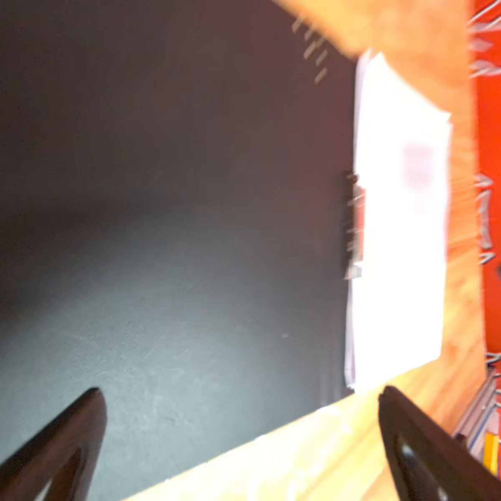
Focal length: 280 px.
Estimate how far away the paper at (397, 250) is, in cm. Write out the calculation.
Actual span ~ 32.7 cm
Edge pixels: (393, 376), (404, 81)
Span in the image = sqrt((404 - 393)**2 + (376 - 81)**2) = 295 px
Distance from the camera = focal length * actual span / span in the image = 280 * 32.7 / 295 = 31.0 cm
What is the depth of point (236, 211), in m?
0.193
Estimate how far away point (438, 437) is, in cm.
7.0
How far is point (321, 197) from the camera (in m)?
0.244
